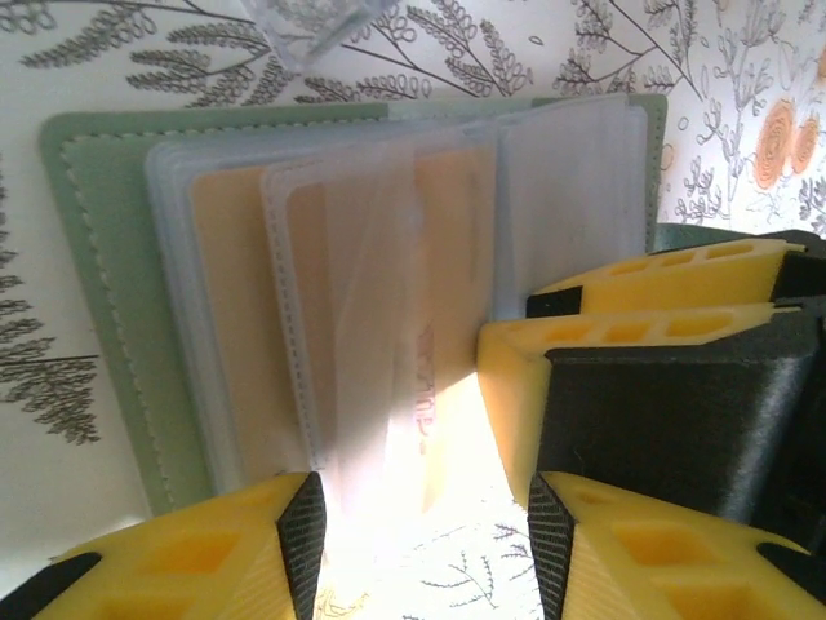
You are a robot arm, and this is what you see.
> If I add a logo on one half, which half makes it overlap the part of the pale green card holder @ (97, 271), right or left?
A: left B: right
A
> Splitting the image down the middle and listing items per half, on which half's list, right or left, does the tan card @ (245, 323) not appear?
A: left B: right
B
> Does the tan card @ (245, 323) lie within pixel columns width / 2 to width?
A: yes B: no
B
